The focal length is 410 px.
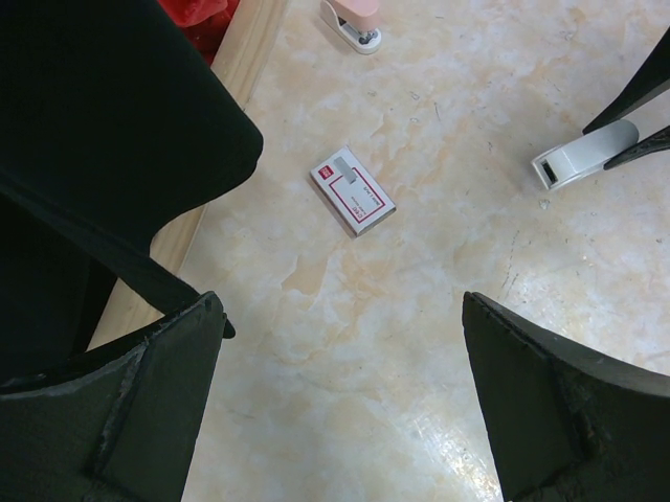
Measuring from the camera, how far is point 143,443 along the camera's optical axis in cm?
9.2

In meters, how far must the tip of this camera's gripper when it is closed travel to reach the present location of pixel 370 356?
0.170

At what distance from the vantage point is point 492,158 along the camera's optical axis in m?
0.344

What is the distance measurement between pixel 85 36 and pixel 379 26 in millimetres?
321

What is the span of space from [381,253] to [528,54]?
232mm

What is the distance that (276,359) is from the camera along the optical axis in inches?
12.26

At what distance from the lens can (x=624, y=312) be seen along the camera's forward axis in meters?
0.303

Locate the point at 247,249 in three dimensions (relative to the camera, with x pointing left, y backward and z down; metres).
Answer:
(0.076, -0.336, -0.002)

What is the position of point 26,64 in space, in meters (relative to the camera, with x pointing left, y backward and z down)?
(0.097, -0.125, -0.058)

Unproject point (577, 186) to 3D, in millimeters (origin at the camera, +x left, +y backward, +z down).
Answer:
(-194, -332, -53)

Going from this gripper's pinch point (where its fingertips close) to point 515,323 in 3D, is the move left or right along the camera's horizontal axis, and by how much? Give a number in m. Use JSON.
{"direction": "right", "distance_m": 0.046}

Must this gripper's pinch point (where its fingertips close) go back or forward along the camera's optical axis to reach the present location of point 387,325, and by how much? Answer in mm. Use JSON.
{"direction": "forward", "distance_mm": 163}

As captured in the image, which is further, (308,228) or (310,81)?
(310,81)

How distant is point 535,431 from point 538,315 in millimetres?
240

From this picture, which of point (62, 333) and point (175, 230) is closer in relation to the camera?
point (62, 333)

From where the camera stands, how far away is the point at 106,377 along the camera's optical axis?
0.254 feet

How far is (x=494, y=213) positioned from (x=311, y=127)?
0.174 meters

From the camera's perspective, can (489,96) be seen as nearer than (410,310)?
No

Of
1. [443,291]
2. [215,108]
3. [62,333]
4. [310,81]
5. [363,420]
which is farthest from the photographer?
[310,81]

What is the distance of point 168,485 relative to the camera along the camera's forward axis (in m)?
0.104

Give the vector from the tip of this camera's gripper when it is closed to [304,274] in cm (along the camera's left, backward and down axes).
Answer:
(3.0, -17.9, -0.1)

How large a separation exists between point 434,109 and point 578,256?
171 mm

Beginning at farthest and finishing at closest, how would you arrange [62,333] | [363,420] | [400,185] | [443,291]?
[400,185], [443,291], [363,420], [62,333]

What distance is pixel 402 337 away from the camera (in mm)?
310

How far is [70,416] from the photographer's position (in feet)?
0.221

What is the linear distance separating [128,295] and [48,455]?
0.784 ft

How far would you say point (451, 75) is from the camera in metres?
0.369
